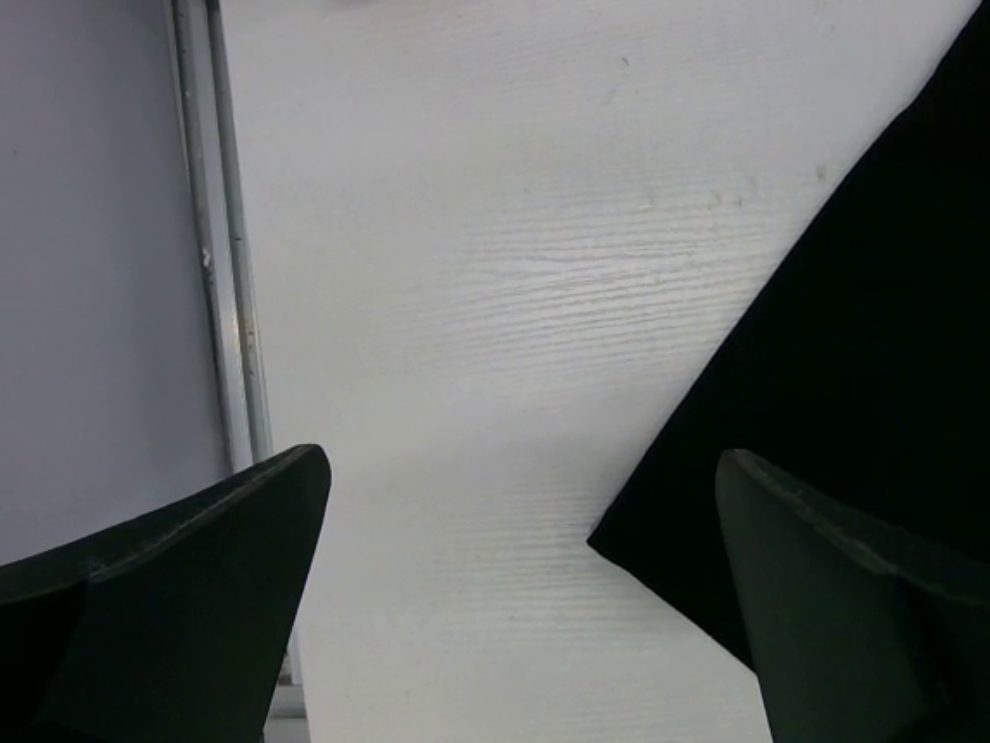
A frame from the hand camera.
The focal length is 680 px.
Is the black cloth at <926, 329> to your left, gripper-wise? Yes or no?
No.
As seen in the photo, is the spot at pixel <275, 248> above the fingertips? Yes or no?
Yes.
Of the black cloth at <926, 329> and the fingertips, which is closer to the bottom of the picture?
The fingertips.
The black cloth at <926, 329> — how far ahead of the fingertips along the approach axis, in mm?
123
